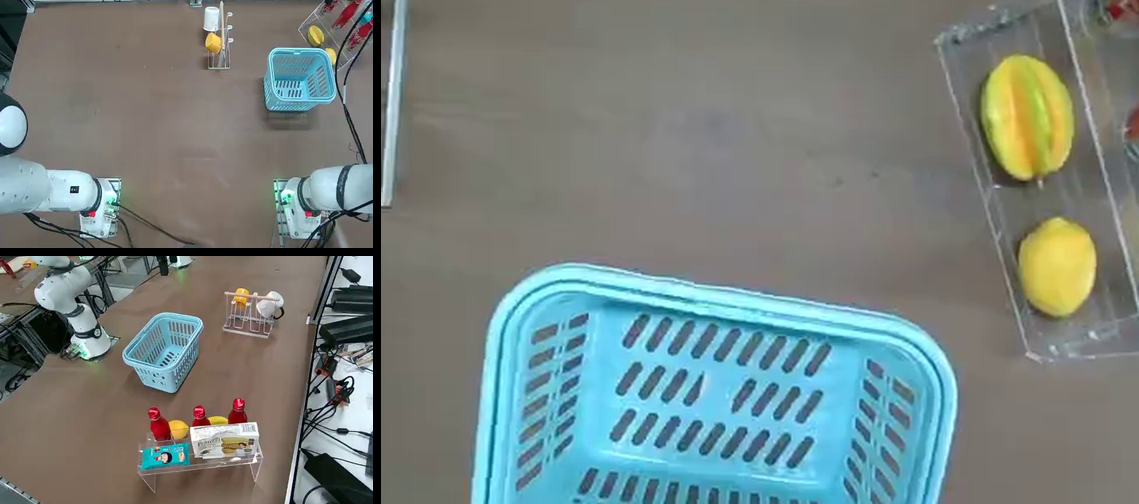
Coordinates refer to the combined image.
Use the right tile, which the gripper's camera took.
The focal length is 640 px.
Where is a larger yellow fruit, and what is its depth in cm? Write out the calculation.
Position in the image: (1027, 117)
Edge pixels: (1008, 57), (1047, 174)
Span in the image = sqrt((1047 - 1008)**2 + (174 - 57)**2) = 123 px
True span ~ 10.3 cm
Distance = focal length * true span / span in the image = 640 * 10.3 / 123 = 53.6 cm
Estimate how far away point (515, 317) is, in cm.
42.2
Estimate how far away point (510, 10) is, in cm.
56.0
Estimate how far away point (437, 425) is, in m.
0.614
